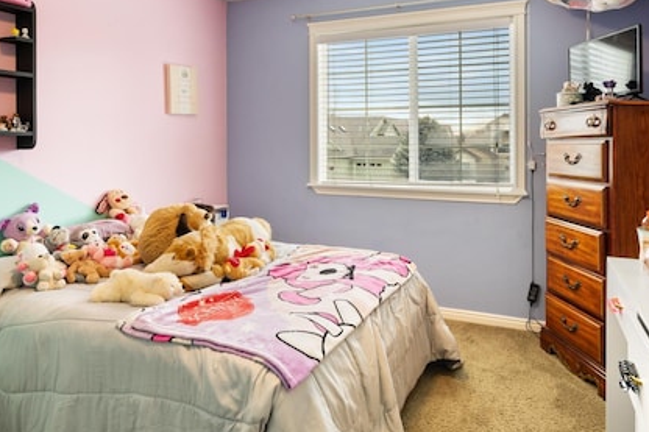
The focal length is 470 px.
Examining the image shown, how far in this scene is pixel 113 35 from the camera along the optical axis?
314 cm

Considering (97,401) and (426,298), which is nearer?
(97,401)

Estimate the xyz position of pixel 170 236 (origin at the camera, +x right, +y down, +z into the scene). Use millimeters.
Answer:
(-747, 91, 2431)

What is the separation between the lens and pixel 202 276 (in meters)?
2.21

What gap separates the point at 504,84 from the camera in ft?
10.2

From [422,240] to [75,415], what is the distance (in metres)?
2.37

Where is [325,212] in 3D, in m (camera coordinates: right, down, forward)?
(0.02, -0.03, 3.83)

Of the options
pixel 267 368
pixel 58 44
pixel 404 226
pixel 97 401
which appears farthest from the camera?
pixel 404 226

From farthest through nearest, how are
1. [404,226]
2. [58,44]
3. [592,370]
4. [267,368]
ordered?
[404,226] > [58,44] > [592,370] > [267,368]

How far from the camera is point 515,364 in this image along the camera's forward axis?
269cm

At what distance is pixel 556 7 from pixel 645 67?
672 millimetres

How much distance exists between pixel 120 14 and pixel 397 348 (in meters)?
2.77

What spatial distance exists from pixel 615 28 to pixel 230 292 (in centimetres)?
272

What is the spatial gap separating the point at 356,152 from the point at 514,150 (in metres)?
1.21

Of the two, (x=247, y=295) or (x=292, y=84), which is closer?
(x=247, y=295)

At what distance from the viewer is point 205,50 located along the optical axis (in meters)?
3.89

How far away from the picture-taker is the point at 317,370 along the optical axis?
1.54 metres

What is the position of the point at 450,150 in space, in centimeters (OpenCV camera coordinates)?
(92, -48, 334)

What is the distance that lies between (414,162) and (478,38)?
1005 millimetres

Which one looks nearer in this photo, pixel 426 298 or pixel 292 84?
pixel 426 298

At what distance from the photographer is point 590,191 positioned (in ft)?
7.59

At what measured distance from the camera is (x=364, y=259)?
2500 millimetres

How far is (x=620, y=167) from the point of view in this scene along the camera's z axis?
2.14 metres
